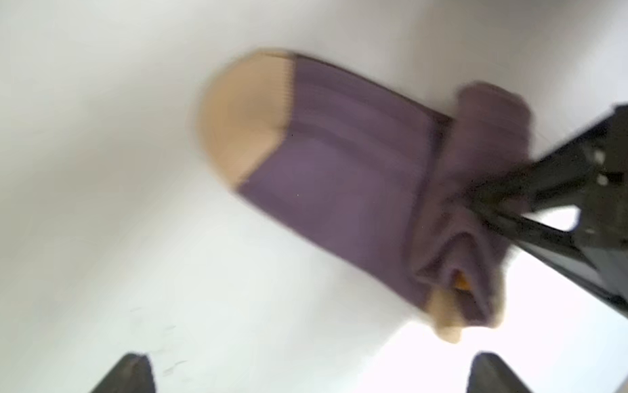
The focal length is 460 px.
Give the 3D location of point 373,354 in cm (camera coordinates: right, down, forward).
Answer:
(3.2, 7.5, 25.3)

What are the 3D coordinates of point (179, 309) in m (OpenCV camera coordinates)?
(-0.068, 0.052, 0.241)

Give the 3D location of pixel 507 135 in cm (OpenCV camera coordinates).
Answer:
(10.4, -3.2, 24.1)

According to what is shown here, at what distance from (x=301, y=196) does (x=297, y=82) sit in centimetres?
5.8

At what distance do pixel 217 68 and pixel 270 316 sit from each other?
126 millimetres

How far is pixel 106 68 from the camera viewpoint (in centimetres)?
23.5

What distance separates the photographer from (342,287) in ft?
0.82

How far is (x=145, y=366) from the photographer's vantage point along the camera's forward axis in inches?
3.75

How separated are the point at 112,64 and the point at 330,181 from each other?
131 millimetres

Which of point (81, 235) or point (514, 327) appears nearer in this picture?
point (81, 235)

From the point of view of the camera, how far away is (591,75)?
0.27 meters

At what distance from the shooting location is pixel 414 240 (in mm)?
247

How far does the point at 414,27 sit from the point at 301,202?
0.12m

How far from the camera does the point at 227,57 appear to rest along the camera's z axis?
0.24m

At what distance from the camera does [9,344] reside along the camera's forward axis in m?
0.23

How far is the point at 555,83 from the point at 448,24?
0.07 meters

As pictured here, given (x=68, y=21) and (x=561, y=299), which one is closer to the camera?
(x=68, y=21)

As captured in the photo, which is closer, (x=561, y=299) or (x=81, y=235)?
(x=81, y=235)

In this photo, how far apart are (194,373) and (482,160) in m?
0.18

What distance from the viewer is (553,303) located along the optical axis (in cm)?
26.6

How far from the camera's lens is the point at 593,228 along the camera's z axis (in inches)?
5.94
